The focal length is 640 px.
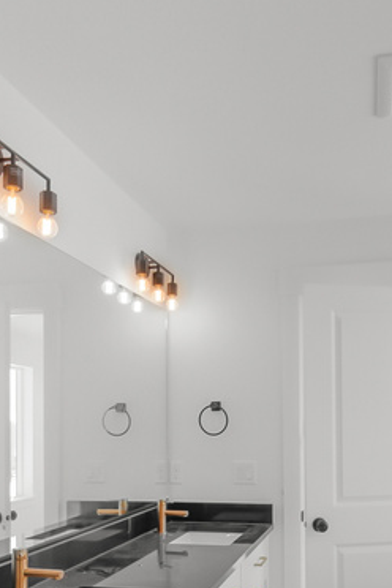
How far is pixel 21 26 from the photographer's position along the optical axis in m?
1.84

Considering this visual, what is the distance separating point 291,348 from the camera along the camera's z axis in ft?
10.2

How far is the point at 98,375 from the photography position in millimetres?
2580

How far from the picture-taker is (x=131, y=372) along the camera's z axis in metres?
2.88

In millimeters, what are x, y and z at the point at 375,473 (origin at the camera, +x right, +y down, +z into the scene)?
(841, 837, 2869)

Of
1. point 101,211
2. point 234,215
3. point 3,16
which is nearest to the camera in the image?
point 3,16

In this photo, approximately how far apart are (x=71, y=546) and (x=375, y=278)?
1833 mm

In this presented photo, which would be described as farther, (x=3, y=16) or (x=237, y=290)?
(x=237, y=290)

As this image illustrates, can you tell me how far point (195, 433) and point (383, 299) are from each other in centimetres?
113

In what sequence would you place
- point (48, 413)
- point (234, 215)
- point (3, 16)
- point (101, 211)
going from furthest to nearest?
point (234, 215)
point (101, 211)
point (48, 413)
point (3, 16)

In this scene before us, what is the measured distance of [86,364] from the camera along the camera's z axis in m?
2.49

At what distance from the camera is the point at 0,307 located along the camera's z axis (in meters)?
1.95

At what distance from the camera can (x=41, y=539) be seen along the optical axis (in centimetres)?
203

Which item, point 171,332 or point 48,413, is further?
point 171,332

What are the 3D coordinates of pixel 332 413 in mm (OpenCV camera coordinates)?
(647, 564, 2964)

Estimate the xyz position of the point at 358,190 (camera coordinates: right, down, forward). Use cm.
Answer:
(70, -43, 286)

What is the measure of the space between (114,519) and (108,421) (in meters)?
0.40

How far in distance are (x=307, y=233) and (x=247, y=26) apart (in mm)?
1530

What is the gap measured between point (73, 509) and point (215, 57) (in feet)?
5.07

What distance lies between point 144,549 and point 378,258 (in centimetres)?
174

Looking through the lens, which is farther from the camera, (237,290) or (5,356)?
(237,290)

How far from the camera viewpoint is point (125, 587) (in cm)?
183

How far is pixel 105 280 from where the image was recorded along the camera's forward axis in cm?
266
